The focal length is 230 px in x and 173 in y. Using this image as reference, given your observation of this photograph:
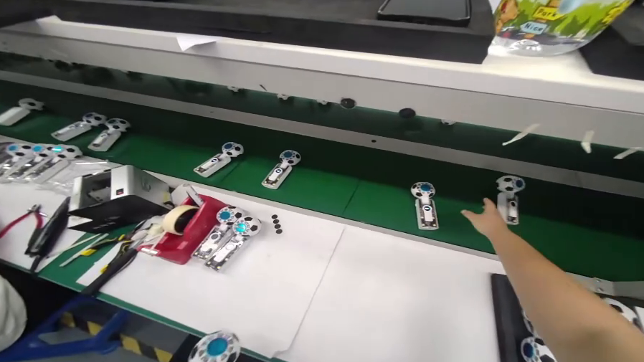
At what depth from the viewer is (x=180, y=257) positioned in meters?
0.568

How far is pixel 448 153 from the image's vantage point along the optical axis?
742 millimetres

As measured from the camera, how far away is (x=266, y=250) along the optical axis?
582mm

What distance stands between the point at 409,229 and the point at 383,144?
409mm

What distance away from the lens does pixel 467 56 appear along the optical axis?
0.532ft

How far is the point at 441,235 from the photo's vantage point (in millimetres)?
561

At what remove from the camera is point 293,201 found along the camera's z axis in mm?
686

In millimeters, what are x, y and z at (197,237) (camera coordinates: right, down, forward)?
(-302, 183, 592)

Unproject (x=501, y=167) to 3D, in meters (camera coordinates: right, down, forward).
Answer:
(0.605, -0.062, 0.700)

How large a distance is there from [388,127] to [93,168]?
45.42 inches

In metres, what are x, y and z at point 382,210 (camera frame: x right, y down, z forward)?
(0.175, 0.110, 0.629)

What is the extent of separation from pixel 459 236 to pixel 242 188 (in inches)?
25.74

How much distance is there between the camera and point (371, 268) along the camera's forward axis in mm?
521

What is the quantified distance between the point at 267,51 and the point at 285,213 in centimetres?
52.4

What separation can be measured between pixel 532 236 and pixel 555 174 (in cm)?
29.1

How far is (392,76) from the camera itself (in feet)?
0.601

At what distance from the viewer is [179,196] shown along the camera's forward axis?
28.68 inches

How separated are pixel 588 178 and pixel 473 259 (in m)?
0.649
